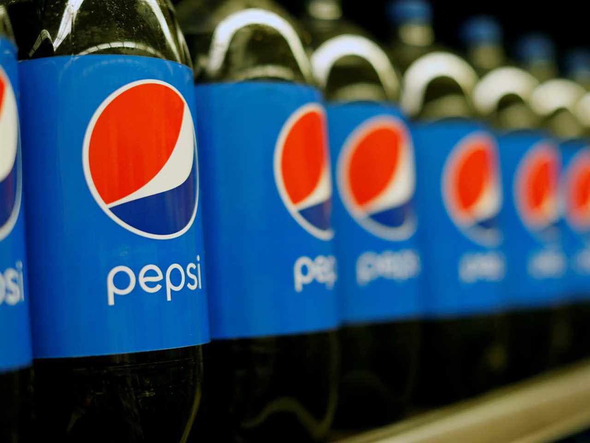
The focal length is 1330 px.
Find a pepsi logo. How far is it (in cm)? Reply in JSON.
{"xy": [144, 160], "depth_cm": 64.5}
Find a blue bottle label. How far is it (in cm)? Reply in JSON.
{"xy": [112, 206], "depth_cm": 63.7}
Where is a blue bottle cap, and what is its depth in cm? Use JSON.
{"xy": [481, 31], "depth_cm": 102.3}
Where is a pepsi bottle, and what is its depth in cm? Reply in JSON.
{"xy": [514, 140], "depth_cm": 99.9}
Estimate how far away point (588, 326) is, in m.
1.13
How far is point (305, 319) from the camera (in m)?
0.72
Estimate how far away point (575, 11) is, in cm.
126.0
